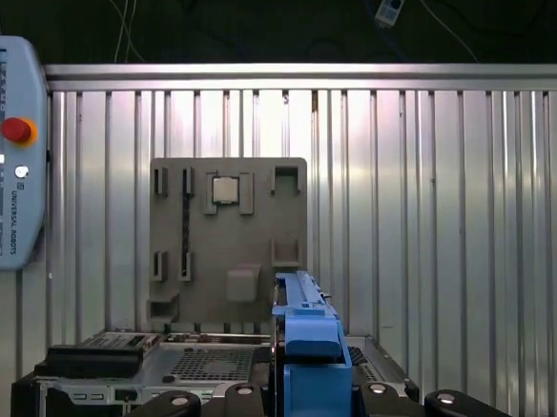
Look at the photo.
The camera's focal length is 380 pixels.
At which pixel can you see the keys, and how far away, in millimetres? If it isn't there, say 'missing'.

missing

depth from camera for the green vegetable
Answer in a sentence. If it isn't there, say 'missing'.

missing

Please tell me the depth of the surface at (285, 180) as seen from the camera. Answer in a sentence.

It's about 502 mm away.

